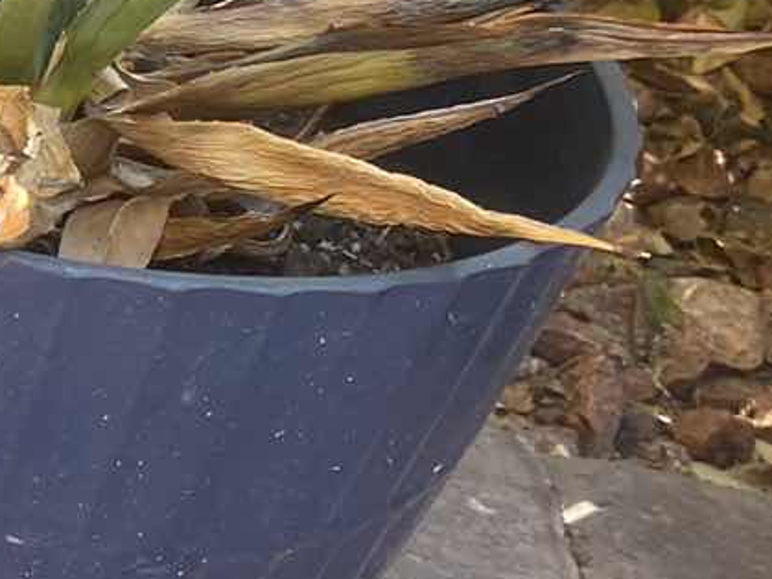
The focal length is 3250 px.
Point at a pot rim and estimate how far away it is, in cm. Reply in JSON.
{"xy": [17, 259], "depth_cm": 92.3}
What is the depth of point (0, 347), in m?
0.94
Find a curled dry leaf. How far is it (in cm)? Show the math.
Pixel: (424, 63)
Edges: (115, 102), (767, 35)
Apparent size = √((767 - 115)² + (102 - 35)²) = 655 px
Real size ≈ 20.1 cm
Distance from the camera = focal length · real size / apparent size = 3250 · 20.1 / 655 = 99.7 cm
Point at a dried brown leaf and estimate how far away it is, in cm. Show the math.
Pixel: (328, 179)
Edges: (111, 124), (608, 249)
Apparent size = √((608 - 111)² + (249 - 124)²) = 512 px
Real size ≈ 15.2 cm
Distance from the camera = focal length · real size / apparent size = 3250 · 15.2 / 512 = 96.5 cm
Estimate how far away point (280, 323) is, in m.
0.94
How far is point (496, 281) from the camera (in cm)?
96.9
